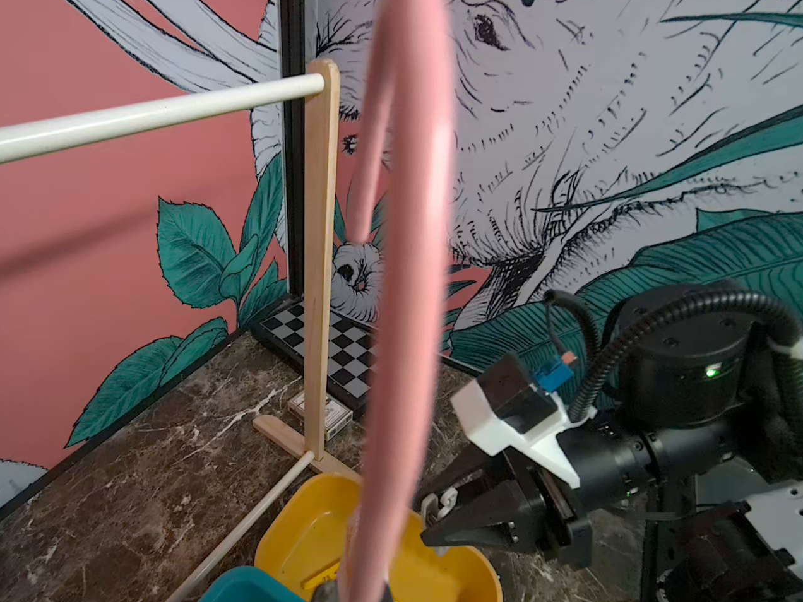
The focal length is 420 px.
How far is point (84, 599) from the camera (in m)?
0.472
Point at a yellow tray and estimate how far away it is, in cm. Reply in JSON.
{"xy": [447, 589], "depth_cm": 49.5}
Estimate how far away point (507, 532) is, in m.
0.287
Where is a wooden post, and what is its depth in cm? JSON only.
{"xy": [324, 103], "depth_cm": 34.1}
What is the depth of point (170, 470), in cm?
60.1
